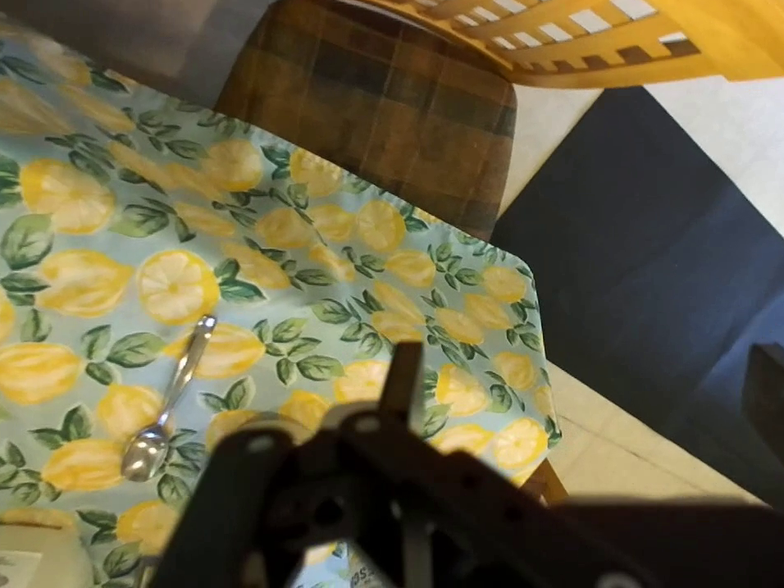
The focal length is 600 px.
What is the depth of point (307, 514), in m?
0.11
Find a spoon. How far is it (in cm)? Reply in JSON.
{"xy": [169, 398], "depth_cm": 63.1}
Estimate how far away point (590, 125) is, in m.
1.46
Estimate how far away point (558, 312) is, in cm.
166.2
